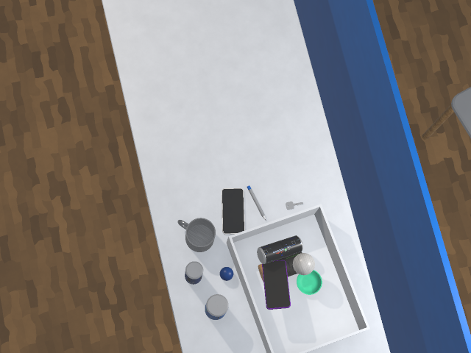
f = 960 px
Question: Report the depth value at pixel x=43, y=242. I need it in m.
Answer: 3.79 meters

Question: Using depth, how far is the phone at x=232, y=210 from the mug at x=199, y=234? I need it in m.
Answer: 0.13 meters

Question: How far is pixel x=464, y=350 from the can at x=216, y=307? I need it in m.
Answer: 0.73 meters

Question: Tell me the distance from the viewpoint to the can at x=216, y=307. I need it in m.
Answer: 2.82 meters

Question: How far into the scene is the mug at x=199, y=234, counting from the camera? I need it in m.
Answer: 2.99 meters

Question: In terms of depth, which comes first from the camera: the phone at x=232, y=210 or pixel x=21, y=41?
Answer: The phone at x=232, y=210

